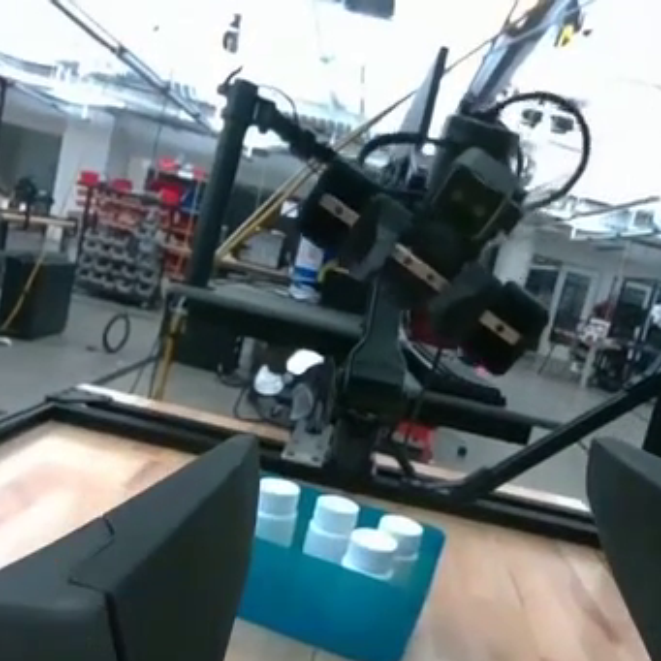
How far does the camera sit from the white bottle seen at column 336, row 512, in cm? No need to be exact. 52 centimeters.
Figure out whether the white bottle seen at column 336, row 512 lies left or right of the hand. Left.
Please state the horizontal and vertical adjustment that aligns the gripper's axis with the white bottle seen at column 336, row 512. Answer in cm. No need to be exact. Left by 4 centimeters, then down by 24 centimeters.
